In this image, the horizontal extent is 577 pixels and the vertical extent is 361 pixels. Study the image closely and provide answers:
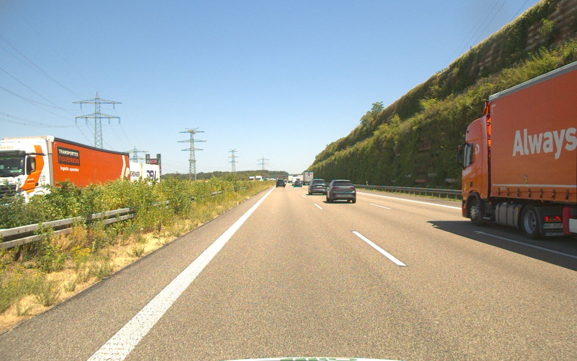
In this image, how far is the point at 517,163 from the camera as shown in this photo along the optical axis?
13622 millimetres

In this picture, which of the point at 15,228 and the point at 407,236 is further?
the point at 407,236

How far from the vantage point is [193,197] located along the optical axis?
74.8 feet

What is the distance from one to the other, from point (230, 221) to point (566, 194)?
35.7 feet

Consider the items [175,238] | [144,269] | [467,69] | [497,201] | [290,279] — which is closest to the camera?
[290,279]

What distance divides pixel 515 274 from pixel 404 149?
199ft

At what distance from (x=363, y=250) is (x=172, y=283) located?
479 cm

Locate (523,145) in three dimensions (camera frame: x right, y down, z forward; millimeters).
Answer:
(6286, -830, 13229)

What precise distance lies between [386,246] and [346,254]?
1.65 m

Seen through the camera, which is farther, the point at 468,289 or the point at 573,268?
the point at 573,268

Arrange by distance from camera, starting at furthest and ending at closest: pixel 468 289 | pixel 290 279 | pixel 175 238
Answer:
pixel 175 238 > pixel 290 279 > pixel 468 289

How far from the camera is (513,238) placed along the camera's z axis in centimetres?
1279

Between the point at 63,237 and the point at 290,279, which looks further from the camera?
the point at 63,237

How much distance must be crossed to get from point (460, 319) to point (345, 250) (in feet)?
17.6

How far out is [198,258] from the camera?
942cm

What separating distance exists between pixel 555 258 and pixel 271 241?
6291 millimetres

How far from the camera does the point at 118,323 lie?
518 cm

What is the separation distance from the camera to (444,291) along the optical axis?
6.72m

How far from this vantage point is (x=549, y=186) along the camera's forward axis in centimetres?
1201

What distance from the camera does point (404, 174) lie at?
213 ft

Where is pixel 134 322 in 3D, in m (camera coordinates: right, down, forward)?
(-1.72, 1.49, 5.26)

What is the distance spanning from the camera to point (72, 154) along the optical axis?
93.2 ft

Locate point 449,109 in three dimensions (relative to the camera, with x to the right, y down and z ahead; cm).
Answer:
(1592, -659, 4944)
